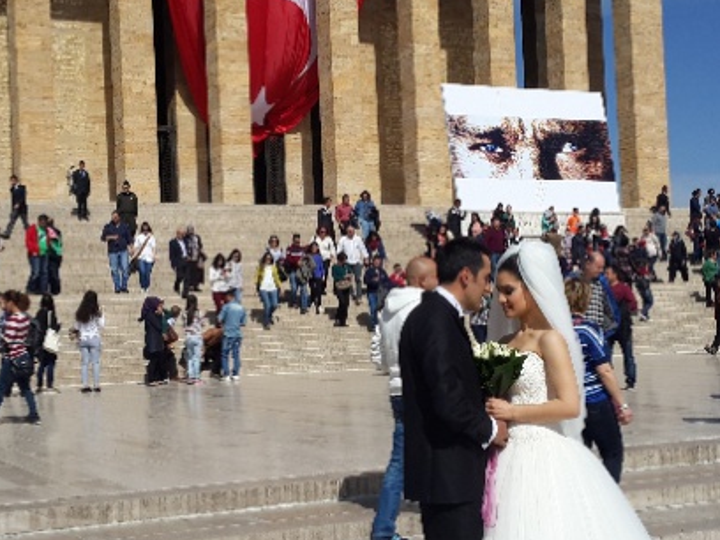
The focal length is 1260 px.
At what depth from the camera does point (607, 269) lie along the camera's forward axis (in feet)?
41.2

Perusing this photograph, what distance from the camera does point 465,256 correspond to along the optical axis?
405 cm

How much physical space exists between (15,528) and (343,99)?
23.4 metres

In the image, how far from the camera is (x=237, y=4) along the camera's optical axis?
27.9 metres

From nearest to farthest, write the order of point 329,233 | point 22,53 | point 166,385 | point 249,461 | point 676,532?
point 676,532, point 249,461, point 166,385, point 329,233, point 22,53

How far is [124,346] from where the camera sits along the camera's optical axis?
16393 mm

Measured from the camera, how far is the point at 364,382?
583 inches

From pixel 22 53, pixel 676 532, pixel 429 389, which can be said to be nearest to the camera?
pixel 429 389

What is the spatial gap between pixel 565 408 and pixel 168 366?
11930mm

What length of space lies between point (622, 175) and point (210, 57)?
38.4 ft

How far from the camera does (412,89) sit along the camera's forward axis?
98.8ft

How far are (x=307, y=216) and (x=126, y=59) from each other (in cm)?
565

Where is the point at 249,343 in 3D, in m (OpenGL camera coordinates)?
(-1.53, -1.01, -17.36)

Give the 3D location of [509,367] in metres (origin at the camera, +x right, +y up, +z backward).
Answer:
(0.45, -0.30, -3.83)

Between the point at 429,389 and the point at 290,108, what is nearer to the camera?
the point at 429,389

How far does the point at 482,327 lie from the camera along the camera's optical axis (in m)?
12.7

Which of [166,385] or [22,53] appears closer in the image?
[166,385]

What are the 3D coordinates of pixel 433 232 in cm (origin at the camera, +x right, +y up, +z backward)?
(129, 67, -2226)

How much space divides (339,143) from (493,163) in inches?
224

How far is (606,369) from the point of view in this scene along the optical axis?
5782 mm

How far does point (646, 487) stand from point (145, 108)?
72.2 ft

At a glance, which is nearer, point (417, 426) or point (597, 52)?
point (417, 426)

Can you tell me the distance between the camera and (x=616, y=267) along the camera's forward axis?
40.0 feet
